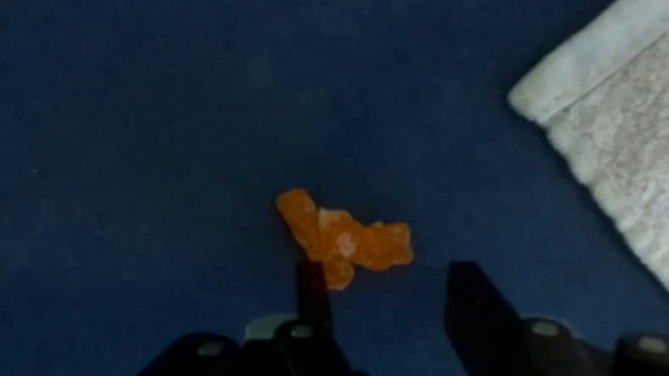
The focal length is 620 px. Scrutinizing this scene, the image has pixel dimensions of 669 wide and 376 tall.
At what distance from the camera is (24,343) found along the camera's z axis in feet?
0.60

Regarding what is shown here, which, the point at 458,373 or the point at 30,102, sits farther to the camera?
the point at 458,373

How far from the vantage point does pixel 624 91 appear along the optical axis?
0.17 meters

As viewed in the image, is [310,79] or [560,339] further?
[310,79]

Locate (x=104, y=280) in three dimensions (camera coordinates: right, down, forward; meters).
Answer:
(-0.069, 0.028, 0.181)

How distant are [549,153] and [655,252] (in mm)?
41

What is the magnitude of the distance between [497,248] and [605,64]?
5.5 centimetres

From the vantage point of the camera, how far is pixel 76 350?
18.5 cm

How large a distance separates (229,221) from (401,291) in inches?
2.15

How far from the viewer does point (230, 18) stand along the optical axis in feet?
0.55

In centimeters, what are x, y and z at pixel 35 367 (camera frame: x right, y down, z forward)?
(-9.4, 5.7, 18.6)

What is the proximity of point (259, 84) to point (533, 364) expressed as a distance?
100 millimetres

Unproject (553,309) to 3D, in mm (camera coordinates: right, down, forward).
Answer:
(63, 36, 186)

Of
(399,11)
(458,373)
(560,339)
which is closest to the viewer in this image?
(560,339)

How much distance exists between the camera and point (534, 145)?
17.5 cm

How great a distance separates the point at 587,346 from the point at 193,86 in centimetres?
11.5

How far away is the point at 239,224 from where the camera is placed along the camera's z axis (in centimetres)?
17.8

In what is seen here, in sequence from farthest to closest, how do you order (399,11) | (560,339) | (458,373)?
1. (458,373)
2. (399,11)
3. (560,339)

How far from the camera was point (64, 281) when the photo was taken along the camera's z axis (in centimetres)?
18.1

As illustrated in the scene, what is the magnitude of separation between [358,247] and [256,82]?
54mm

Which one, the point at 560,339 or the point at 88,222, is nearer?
the point at 560,339

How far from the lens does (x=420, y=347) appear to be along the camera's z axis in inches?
7.40

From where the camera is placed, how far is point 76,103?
0.17m
